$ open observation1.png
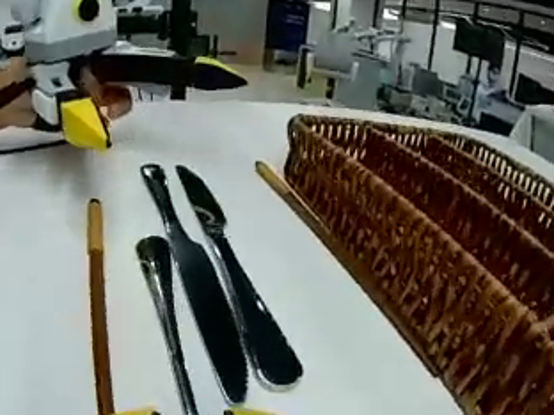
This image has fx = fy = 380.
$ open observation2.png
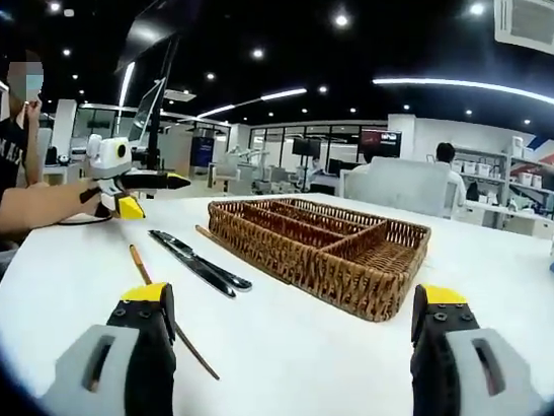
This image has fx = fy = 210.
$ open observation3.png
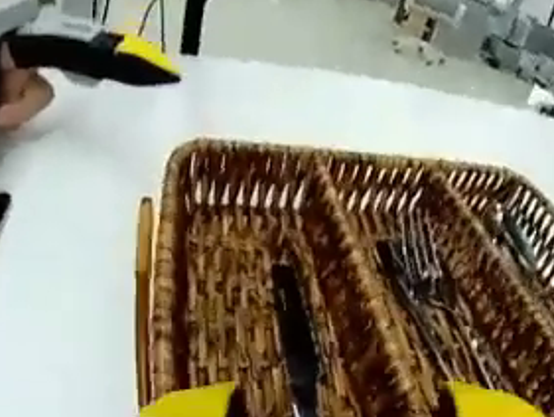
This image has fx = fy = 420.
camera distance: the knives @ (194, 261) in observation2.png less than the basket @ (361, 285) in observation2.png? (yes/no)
no

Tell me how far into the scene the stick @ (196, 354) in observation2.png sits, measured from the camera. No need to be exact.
124 millimeters

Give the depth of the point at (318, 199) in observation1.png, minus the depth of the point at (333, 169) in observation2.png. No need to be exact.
-4497 millimeters

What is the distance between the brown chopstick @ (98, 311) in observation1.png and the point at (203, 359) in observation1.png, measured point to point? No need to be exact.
55 millimeters

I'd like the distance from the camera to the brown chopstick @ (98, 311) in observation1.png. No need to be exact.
154 millimeters

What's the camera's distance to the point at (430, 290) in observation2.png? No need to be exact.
88 millimeters

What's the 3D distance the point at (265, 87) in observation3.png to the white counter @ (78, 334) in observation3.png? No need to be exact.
334 millimeters

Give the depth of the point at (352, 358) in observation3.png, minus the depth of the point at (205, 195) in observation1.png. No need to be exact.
-91 millimeters

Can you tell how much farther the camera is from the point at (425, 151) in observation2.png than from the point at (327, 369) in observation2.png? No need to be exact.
3518 millimeters

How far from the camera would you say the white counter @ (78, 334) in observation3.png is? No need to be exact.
186 millimeters

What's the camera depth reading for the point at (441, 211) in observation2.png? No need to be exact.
773 millimeters

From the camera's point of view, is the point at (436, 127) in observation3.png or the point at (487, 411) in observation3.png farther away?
the point at (436, 127) in observation3.png

